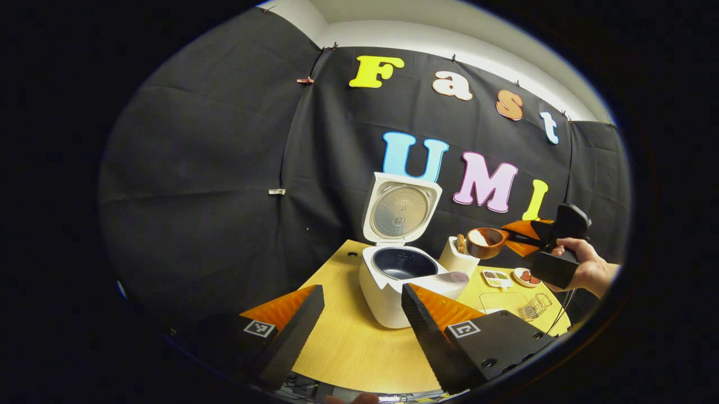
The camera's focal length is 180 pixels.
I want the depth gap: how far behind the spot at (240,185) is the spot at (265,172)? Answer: Around 0.123 meters
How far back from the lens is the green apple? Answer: Green apple not found
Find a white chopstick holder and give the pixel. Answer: (458,258)
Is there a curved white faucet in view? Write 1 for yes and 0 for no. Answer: 0
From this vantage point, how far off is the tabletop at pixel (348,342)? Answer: Around 0.303 meters
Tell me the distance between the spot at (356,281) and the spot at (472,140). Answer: Around 0.918 meters
